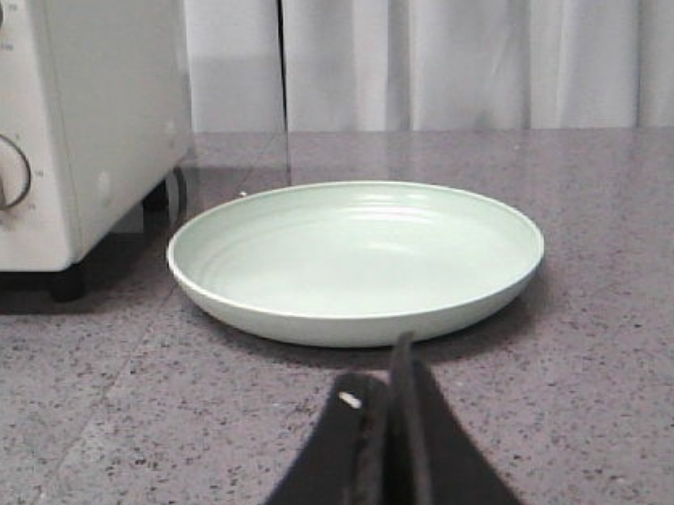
The spot at pixel x=636, y=435 has a depth from the camera of 11.7 inches.
The camera is separated from the spot at pixel x=369, y=172 by 25.1 inches.
The spot at pixel x=332, y=417 lies at roughly 3.8 inches from the camera.
Along the camera's viewing axis, the spot at pixel x=219, y=132 is 30.7 inches out.
The spot at pixel x=203, y=361 is at a depth of 14.2 inches.
The spot at pixel x=465, y=460 has a depth from the camera of 3.4 inches.
The spot at pixel x=536, y=377 is at a depth of 13.2 inches.
